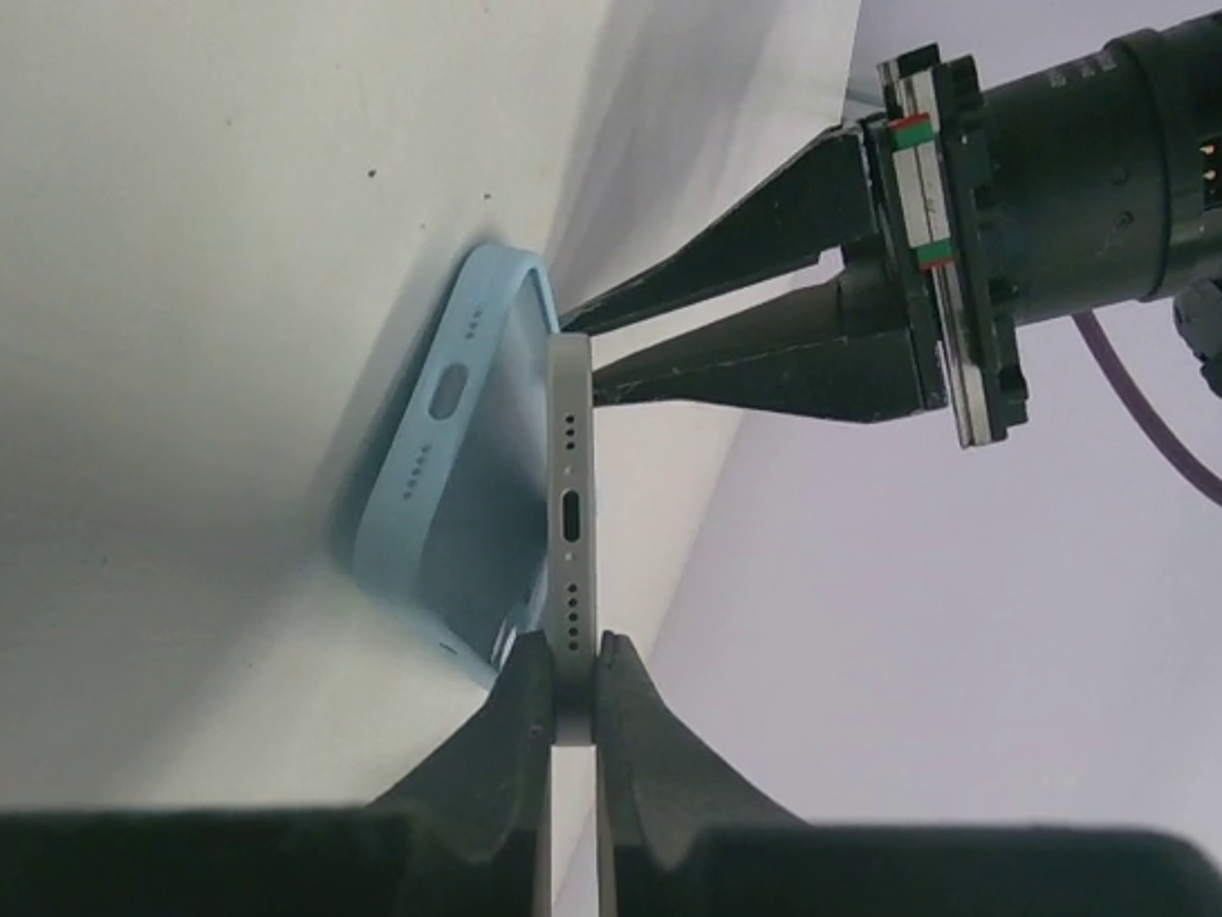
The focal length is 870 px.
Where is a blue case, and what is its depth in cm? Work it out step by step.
Position in the image: (451, 543)
Opposite edges: (444, 648), (468, 257)
Apparent size = sqrt((468 - 444)^2 + (648 - 257)^2) = 392 px
Real size: about 7.7 cm
Depth = focal length * real size / apparent size = 870 * 7.7 / 392 = 17.1 cm
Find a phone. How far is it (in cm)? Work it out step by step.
Position in the image: (570, 622)
Opposite edges: (571, 335), (571, 745)
Apparent size = 745 - 335 = 410 px
Real size: about 6.6 cm
Depth = focal length * real size / apparent size = 870 * 6.6 / 410 = 14.0 cm
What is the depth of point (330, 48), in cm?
11.0
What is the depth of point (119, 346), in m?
0.095
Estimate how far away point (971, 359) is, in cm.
19.4
